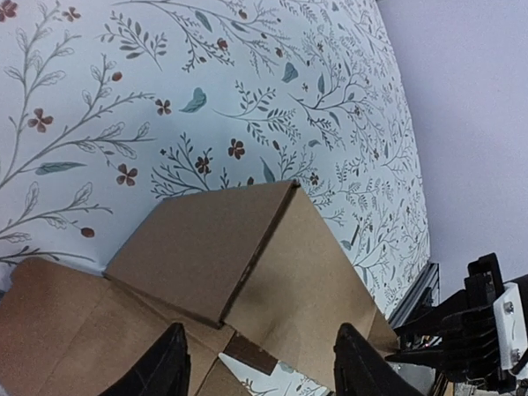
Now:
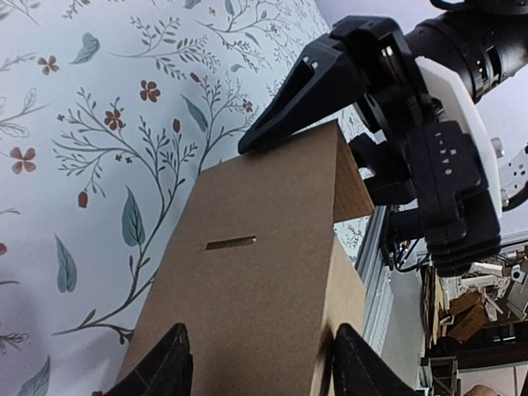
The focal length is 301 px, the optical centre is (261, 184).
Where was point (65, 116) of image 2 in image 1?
[166, 152]
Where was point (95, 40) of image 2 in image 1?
[204, 95]
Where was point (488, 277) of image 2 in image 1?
[503, 395]
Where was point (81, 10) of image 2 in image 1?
[198, 66]
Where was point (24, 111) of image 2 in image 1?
[136, 138]
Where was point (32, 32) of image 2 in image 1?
[155, 75]
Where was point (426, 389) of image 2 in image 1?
out of view
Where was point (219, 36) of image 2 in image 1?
[306, 112]
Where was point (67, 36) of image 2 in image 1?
[182, 86]
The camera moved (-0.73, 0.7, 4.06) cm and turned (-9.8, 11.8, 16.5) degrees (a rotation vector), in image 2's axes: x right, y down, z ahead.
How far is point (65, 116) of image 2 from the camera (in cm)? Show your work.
Same point in image 1: (166, 152)
Lens distortion: too large to triangulate
Depth by eye ~ 13.0 cm
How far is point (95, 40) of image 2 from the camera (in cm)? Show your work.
Same point in image 1: (204, 95)
Lens distortion: too large to triangulate
Depth by eye ~ 15.0 cm
